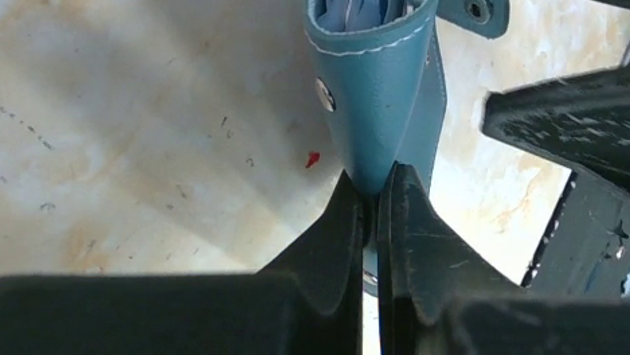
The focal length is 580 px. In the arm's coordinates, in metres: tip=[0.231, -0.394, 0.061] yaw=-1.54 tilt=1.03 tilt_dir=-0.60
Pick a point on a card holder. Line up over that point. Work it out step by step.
Card holder: pixel (382, 69)
Going straight down, the gripper lands at: (280, 154)
Offset right in the picture ≈ -0.024 m (as if seen from straight overhead; perspective puts the point's pixel right of the landing spot)
Offset up in the picture ≈ 0.030 m
Picture right, in the arm's axes = (cos(yaw), sin(yaw)) = (cos(-1.54), sin(-1.54)) = (0.031, -1.000)
Picture up, in the arm's axes = (-sin(yaw), cos(yaw)) = (1.000, 0.031)
Move = offset right × picture right + offset up × picture up = -0.024 × (0.031, -1.000) + 0.030 × (1.000, 0.031) = (0.029, 0.025) m
Goal = tip + move = (0.231, -0.394) + (0.029, 0.025) = (0.260, -0.369) m
Length of the move = √(0.029² + 0.025²) = 0.038 m
Already lined up (within 0.02 m)? 0.038 ≥ 0.02, so no
